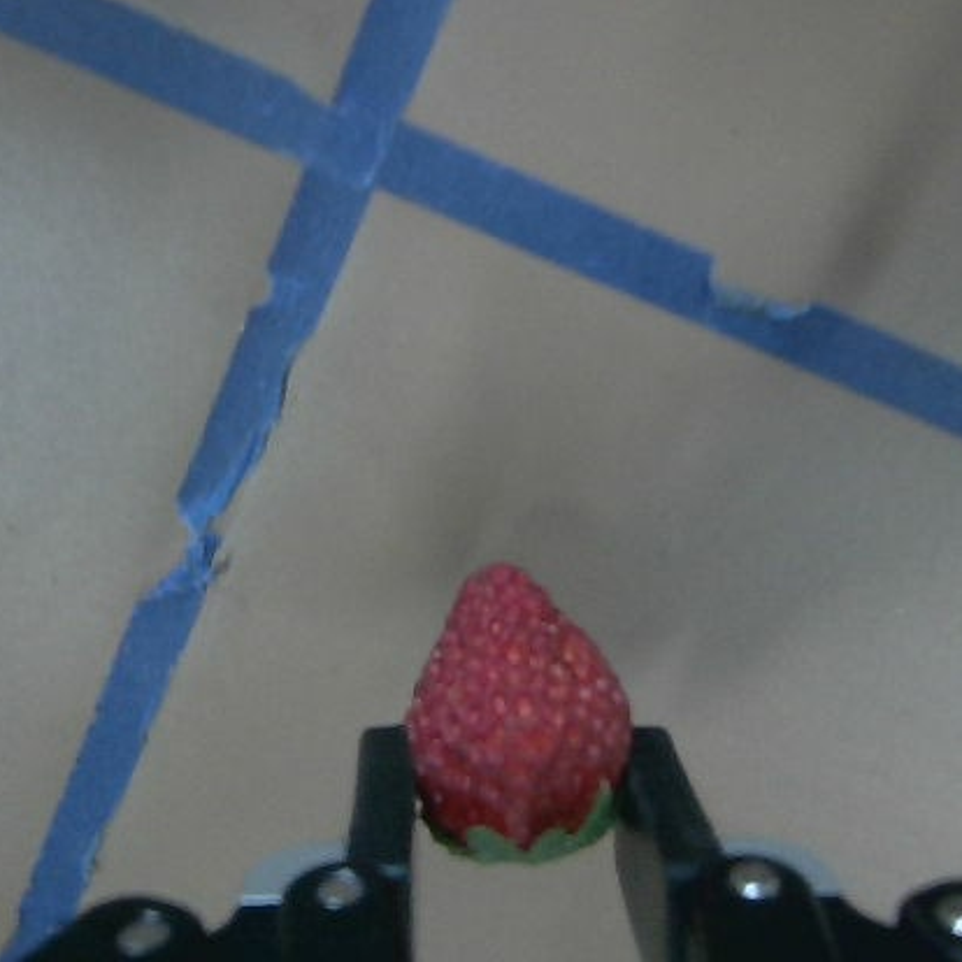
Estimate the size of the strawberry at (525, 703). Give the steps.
Real span ≈ 3.3 cm
Edges: (484, 861), (552, 603)
Apparent span = sqrt((552 - 484)^2 + (861 - 603)^2) = 267 px
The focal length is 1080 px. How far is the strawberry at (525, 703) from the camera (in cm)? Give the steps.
Distance = focal length * real span / apparent span = 1080 * 3.3 / 267 = 13.3 cm
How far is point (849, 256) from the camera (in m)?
0.155
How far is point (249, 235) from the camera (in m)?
0.151
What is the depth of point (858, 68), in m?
0.146
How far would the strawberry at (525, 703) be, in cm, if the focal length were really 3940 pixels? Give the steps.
Distance = focal length * real span / apparent span = 3940 * 3.3 / 267 = 48.7 cm
